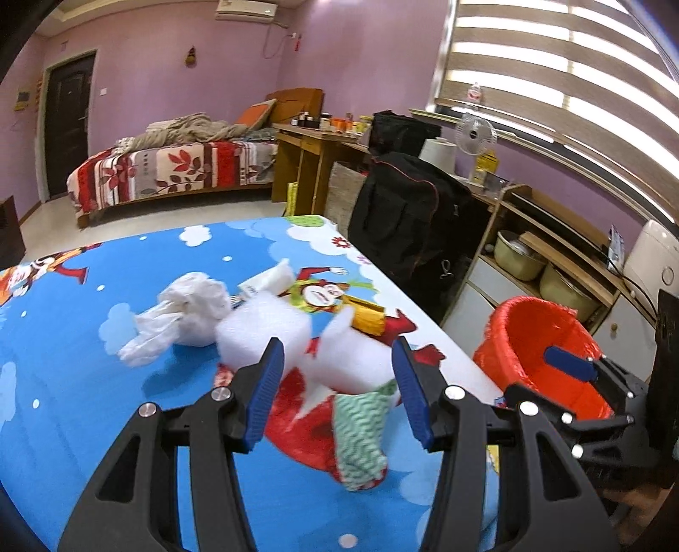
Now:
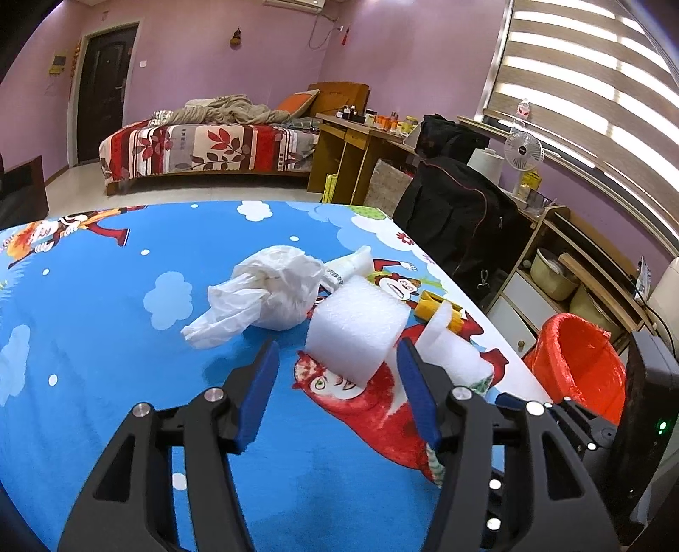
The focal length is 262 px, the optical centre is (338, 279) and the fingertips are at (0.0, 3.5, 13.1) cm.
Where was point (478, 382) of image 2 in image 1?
[383, 385]
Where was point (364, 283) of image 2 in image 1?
[266, 297]
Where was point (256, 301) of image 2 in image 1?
[171, 324]
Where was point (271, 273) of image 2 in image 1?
[182, 298]
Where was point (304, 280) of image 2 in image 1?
[210, 301]
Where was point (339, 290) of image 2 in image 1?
[243, 306]
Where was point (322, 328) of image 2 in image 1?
[226, 343]
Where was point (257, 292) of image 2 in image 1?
[173, 316]
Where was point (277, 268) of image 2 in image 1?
[186, 293]
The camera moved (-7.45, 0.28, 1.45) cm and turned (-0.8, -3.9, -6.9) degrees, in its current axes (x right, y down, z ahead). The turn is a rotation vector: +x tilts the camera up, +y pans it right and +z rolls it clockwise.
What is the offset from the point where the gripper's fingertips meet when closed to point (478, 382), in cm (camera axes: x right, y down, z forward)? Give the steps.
Same point in image 1: (383, 385)
Lens distortion: too large to triangulate
Depth ~ 17.8 cm
Right of the camera ~ 11.3 cm
Down from the camera ~ 8.3 cm
Offset = (right, down, depth) - fingertips = (11.3, 8.3, 17.8) - (0.0, 3.5, 13.1) = (11.3, 4.8, 4.7) cm
Would closing now pinch that exact spot? no
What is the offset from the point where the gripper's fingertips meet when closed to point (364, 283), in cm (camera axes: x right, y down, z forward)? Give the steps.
Same point in image 1: (266, 297)
Lens distortion: small
Corrected for the turn = (266, 297) rotated by (0.8, 3.9, 6.9) degrees = (283, 286)
Parallax in x = 283 - 364 = -81 px
Pixels from centre = 283 - 338 = -55 px
Depth = (focal length * move right - pixels from centre * move ahead) / parallax = (262 * (-7.45) - (-55) * 1.45) / (-81) = (-1951.9 - (-79.75)) / (-81) = -1872.15 / (-81) = 23.1 cm
Right of the camera = (x - centre x) * depth / focal length = (364 - 338) * 23.1 / 262 = 2.3 cm
Down from the camera = (y - centre y) * depth / focal length = (283 - 279) * 23.1 / 262 = 0.4 cm
Offset = (right, down, depth) - fingertips = (2.3, 0.4, 23.1) - (0.0, 3.5, 13.1) = (2.3, -3.1, 10.0) cm
Would closing now pinch that exact spot? no
